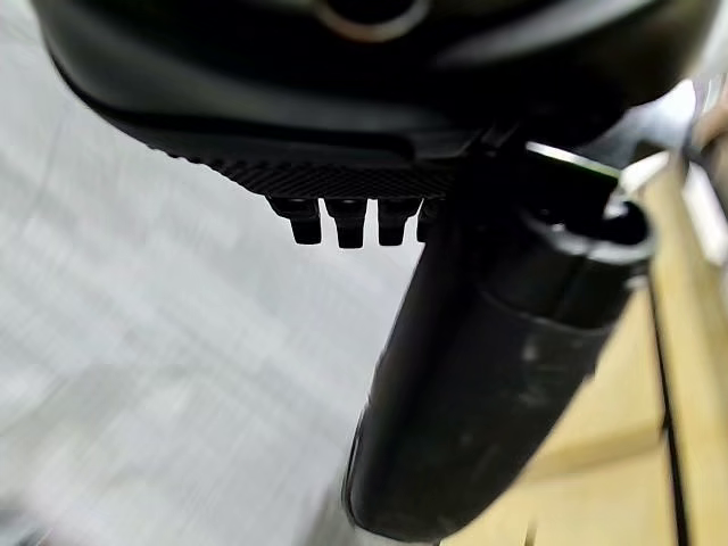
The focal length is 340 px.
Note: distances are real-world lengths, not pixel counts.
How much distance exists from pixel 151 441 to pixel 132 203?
485 millimetres

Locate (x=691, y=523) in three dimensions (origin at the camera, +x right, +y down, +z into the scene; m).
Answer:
(0.238, 0.183, 0.261)

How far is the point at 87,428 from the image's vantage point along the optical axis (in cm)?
49.1

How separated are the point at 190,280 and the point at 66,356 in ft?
0.737

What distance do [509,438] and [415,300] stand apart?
1.33 inches

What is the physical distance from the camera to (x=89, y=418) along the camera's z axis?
49.9 cm

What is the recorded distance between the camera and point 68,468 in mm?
458

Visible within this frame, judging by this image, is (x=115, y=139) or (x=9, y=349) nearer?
(x=9, y=349)

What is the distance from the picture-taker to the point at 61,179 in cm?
67.3

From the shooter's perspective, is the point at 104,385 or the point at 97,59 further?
the point at 104,385

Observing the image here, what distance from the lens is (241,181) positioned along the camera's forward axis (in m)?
0.077

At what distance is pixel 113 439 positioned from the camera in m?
0.497

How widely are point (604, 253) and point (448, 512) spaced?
7.3 centimetres

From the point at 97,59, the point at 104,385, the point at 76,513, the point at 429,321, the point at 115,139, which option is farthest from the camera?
the point at 115,139

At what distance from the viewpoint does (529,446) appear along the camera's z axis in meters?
0.073

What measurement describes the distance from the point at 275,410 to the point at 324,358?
5.61 inches

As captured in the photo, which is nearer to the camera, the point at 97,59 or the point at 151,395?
the point at 97,59

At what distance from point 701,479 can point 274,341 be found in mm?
635

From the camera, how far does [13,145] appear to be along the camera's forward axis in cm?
66.0

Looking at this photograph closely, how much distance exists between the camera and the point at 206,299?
678 mm

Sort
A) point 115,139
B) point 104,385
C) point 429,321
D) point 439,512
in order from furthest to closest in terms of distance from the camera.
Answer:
point 115,139, point 104,385, point 439,512, point 429,321

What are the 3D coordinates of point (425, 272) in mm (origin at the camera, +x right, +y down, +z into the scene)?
(8, -3, 65)

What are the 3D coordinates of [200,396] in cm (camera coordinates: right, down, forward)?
(-30.5, 18.4, 58.0)
